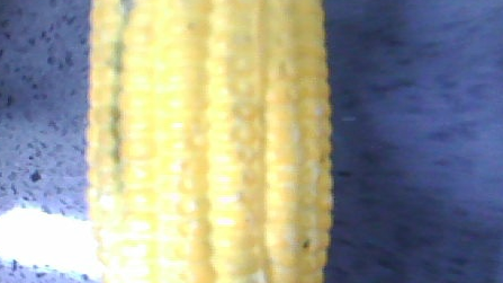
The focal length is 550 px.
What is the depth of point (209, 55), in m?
0.093
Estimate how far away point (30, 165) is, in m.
0.173
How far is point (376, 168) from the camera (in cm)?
16.0
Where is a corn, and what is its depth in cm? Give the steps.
Position in the image: (208, 125)
Endpoints: (89, 202), (331, 199)
Size in the image = sqrt((331 - 89)**2 + (202 - 199)**2) = 242 px
Real size ~ 4.4 cm
Depth = focal length * real size / size in the image = 550 * 4.4 / 242 = 10.0 cm
